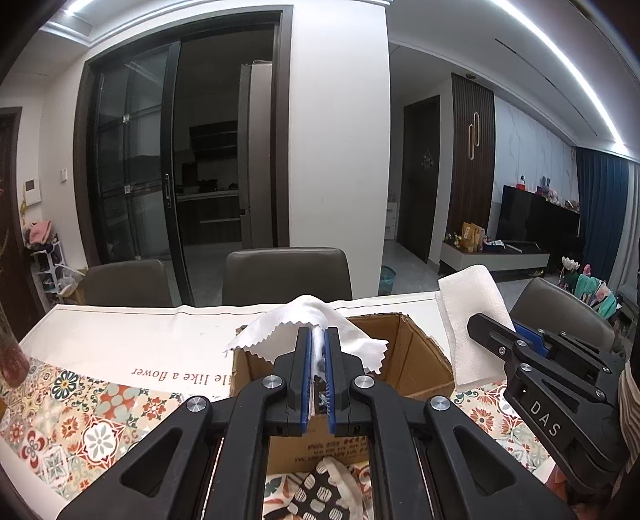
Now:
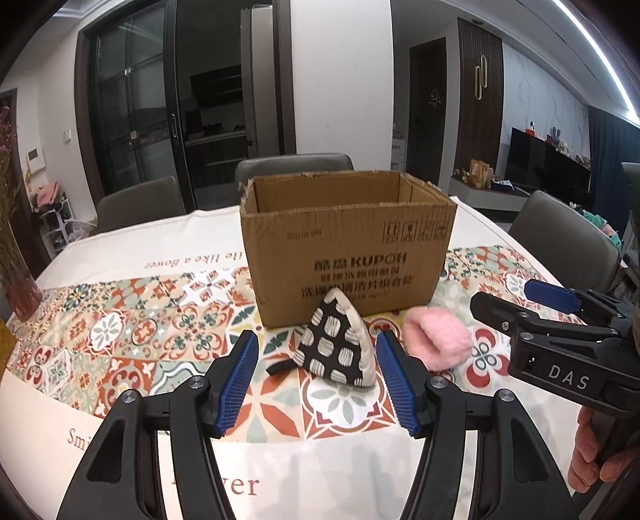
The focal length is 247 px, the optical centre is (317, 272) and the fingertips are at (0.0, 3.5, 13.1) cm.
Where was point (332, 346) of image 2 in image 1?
[323, 506]
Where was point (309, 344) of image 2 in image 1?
[302, 500]
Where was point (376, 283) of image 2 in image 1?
[367, 448]
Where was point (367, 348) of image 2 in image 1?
[356, 512]
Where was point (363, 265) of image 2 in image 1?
[355, 442]
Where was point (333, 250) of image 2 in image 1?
[326, 438]
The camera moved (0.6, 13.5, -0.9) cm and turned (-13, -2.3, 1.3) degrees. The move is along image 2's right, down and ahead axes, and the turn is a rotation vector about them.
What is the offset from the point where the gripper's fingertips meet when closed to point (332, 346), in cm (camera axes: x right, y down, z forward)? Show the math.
Same point in image 1: (323, 506)
Lens distortion: too large to triangulate
Depth ≈ 23.9 cm
Right of the camera ≈ 1.5 cm
Down from the camera ≈ 7.4 cm
Offset = (right, down, depth) − fingertips = (1.5, 7.4, 23.9) − (0.0, 3.5, 13.1) = (1.5, 3.9, 10.8) cm
Between the fingers? no
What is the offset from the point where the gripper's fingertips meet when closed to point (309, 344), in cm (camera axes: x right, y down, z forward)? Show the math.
Same point in image 1: (302, 500)
Lens distortion: too large to triangulate
Depth ≈ 25.1 cm
Right of the camera ≈ -0.8 cm
Down from the camera ≈ 7.6 cm
Offset = (right, down, depth) − fingertips = (-0.8, 7.6, 25.1) − (0.0, 3.5, 13.1) = (-0.8, 4.1, 12.0) cm
Between the fingers? no
